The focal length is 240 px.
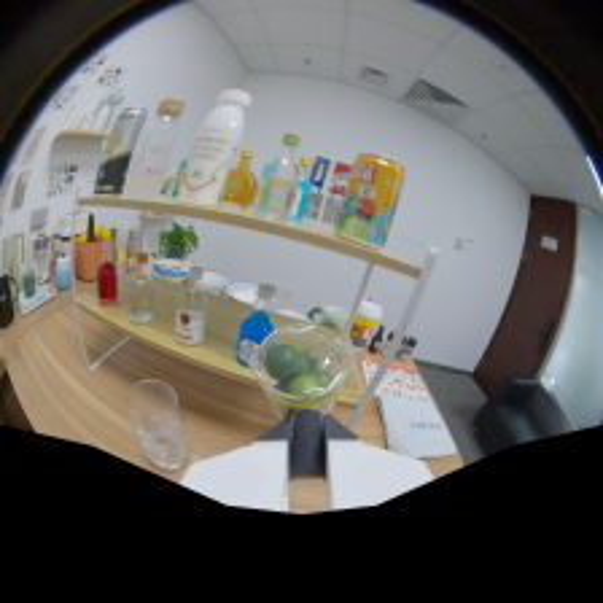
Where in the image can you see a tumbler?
(160,421)

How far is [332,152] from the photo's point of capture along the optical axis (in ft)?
5.597

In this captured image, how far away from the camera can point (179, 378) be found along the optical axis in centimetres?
40.6

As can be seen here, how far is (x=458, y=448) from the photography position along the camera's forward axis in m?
1.152

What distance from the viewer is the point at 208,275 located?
2.349 ft

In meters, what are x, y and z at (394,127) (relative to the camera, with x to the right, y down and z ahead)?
(0.845, -1.602, 1.558)

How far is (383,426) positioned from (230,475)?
0.465 meters

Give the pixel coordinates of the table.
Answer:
(55, 378)

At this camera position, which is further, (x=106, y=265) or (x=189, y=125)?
(x=189, y=125)

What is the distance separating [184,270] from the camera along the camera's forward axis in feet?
2.146

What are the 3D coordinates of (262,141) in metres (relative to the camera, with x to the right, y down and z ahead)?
(-0.348, -1.438, 1.704)

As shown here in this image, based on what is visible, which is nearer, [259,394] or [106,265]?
[106,265]

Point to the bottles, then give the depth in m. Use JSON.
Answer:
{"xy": [216, 149], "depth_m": 0.191}

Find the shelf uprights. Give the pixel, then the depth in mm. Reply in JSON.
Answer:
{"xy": [407, 321], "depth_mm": 215}

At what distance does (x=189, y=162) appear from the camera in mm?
194

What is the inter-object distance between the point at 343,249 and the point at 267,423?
0.329 m

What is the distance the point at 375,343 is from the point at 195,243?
1.281m

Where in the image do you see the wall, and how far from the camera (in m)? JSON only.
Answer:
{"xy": [445, 189], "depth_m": 1.712}

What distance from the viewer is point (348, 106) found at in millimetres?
1523

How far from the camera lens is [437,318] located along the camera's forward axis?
2.135m

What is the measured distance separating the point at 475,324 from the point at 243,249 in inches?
102.07

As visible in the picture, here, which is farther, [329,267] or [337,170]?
[329,267]

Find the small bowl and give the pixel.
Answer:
(305, 364)
